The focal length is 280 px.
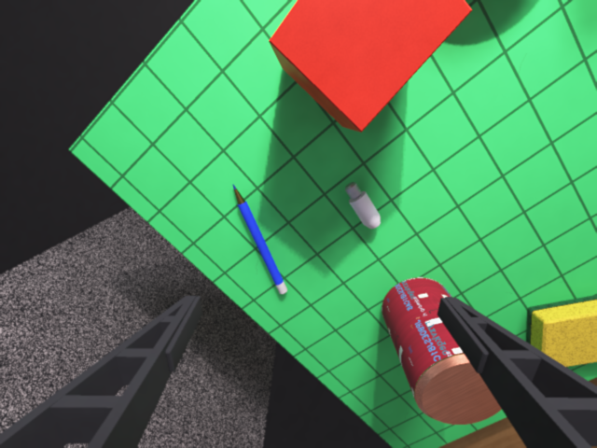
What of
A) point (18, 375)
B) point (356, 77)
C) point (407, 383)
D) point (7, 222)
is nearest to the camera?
point (356, 77)

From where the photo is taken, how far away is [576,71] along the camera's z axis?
228mm

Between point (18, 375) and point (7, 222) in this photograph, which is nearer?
point (18, 375)

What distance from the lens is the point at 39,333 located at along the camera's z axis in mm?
437

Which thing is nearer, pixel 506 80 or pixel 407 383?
pixel 506 80

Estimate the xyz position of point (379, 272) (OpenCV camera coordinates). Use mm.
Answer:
(87, 52, 300)

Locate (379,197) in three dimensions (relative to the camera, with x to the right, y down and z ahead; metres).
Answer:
(0.078, -0.026, 0.270)

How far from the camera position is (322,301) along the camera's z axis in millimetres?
315

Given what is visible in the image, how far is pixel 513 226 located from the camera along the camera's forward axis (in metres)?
0.278

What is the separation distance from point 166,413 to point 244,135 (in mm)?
536

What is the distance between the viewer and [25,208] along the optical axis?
3.421 feet

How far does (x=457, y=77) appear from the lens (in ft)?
0.761

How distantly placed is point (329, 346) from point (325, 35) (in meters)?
0.314

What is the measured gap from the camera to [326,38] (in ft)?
0.482

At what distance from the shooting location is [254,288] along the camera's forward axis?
31.2cm

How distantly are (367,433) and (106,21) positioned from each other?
6.615 ft

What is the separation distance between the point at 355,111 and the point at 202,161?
0.524 ft
